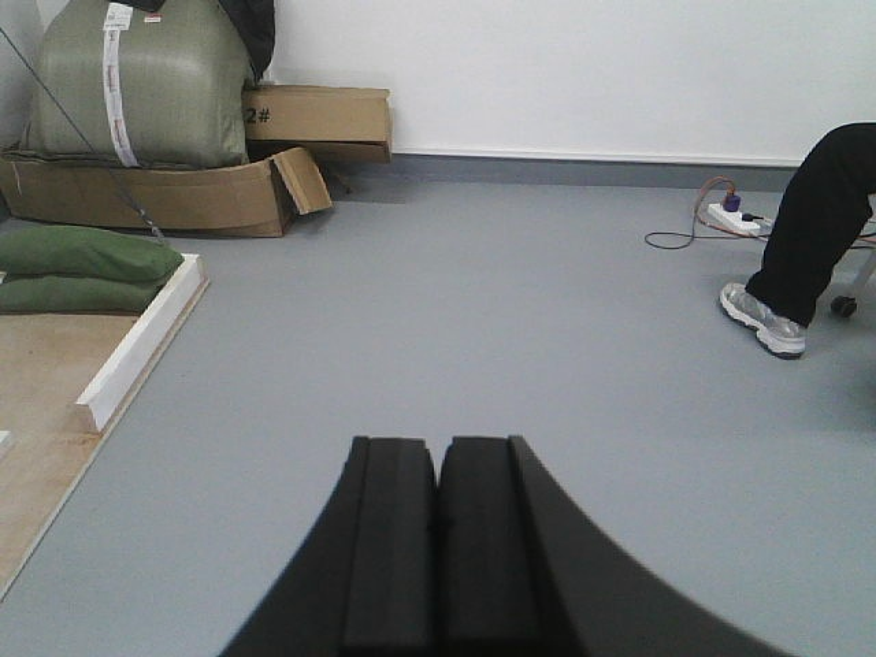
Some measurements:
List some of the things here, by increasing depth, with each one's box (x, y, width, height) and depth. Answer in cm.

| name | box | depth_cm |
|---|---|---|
| white wooden strip | [75, 255, 132, 176] | 151.9 |
| wooden board | [0, 256, 207, 344] | 156.7 |
| gray sneaker | [719, 282, 87, 77] | 173.8 |
| dark green cushion | [0, 226, 183, 56] | 174.5 |
| dark green cushion | [0, 275, 166, 38] | 177.8 |
| large green bag | [21, 0, 231, 168] | 203.5 |
| cardboard box | [0, 148, 331, 89] | 217.7 |
| cardboard box | [244, 85, 147, 78] | 233.3 |
| white power strip | [708, 203, 53, 34] | 240.2 |

